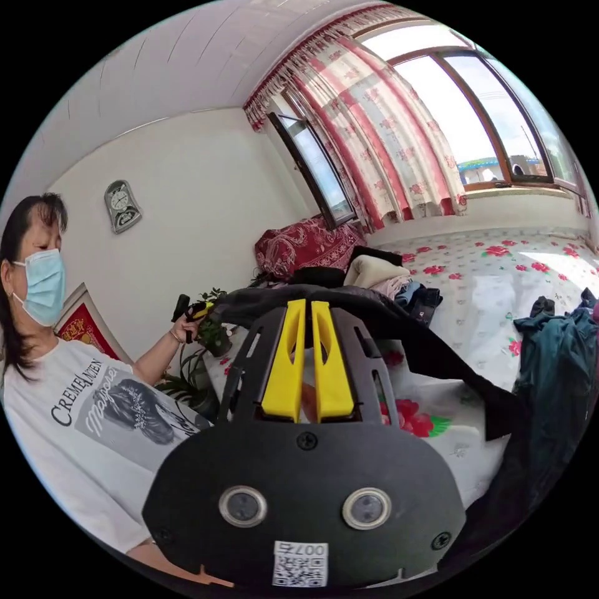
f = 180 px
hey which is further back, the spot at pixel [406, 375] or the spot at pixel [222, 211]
the spot at pixel [222, 211]
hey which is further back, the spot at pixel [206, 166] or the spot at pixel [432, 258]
the spot at pixel [206, 166]
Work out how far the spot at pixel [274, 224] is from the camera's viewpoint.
2.17 m
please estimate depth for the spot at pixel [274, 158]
2.07 m
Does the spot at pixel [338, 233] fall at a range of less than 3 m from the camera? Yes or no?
yes
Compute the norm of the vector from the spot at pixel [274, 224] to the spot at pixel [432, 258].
1.88 m
